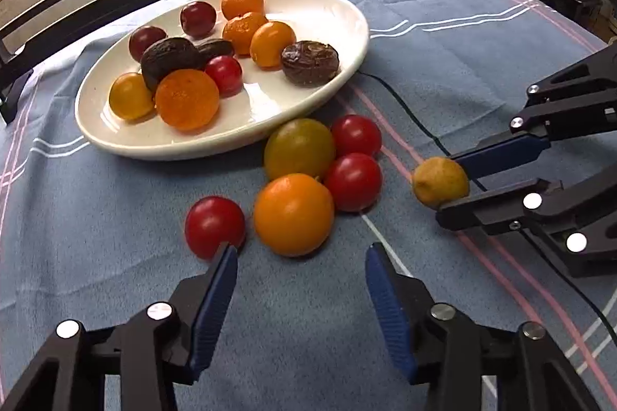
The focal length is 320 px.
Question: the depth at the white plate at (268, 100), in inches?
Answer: Approximately 8.9 inches.

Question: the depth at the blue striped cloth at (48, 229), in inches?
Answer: Approximately 6.7 inches.

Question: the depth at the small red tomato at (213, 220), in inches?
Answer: Approximately 5.8 inches.

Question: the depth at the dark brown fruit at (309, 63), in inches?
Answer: Approximately 8.3 inches.

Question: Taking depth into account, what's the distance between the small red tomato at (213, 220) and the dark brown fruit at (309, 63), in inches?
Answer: My estimate is 4.9 inches.

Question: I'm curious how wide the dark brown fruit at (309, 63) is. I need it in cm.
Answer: roughly 4.1 centimetres

